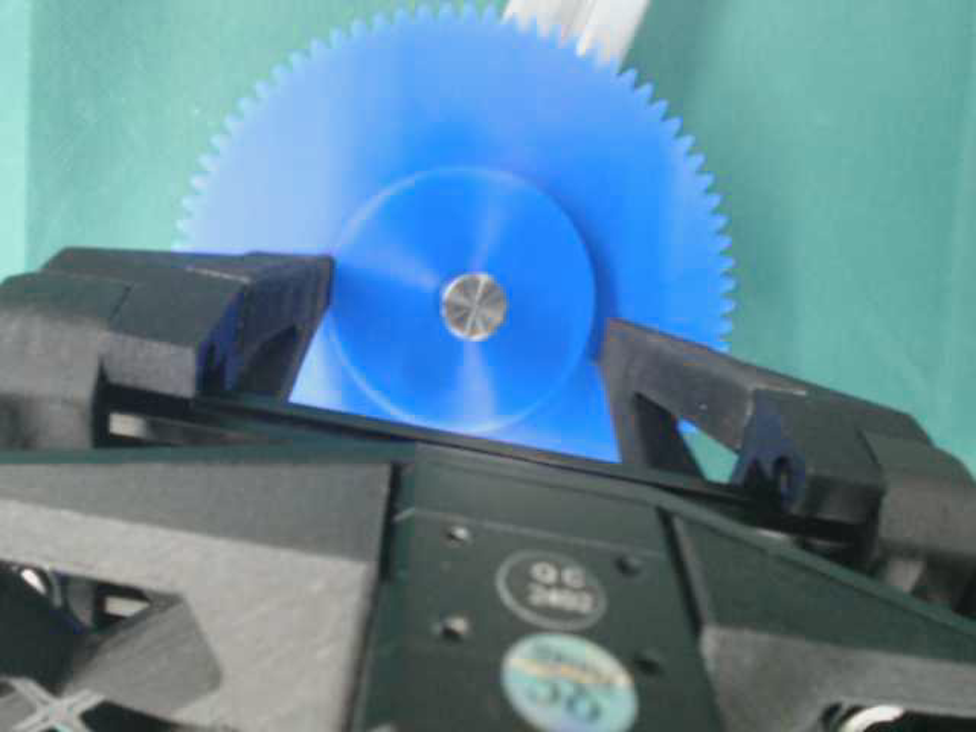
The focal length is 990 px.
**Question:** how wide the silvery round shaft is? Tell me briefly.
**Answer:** Around 0.5 in, I'd say.

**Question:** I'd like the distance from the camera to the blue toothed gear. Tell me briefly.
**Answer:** Close to 6.8 in.

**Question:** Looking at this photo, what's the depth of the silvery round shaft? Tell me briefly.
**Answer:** I'd estimate 6.9 in.

